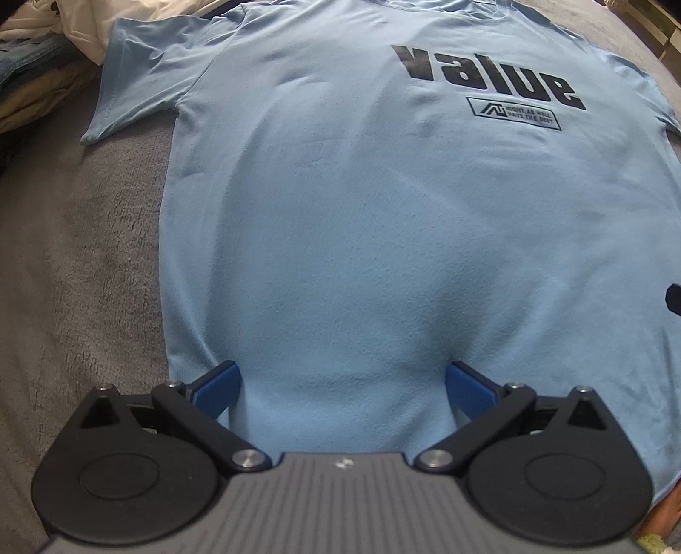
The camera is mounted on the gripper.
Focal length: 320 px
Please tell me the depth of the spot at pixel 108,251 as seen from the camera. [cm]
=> 15.2 cm
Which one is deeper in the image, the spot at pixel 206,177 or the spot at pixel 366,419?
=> the spot at pixel 206,177
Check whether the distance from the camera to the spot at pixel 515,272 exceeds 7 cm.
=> yep
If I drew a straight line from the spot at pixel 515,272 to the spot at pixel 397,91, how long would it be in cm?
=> 13.4 cm
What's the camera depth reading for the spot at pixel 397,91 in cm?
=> 17.4 cm
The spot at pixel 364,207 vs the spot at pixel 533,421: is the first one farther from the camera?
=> yep
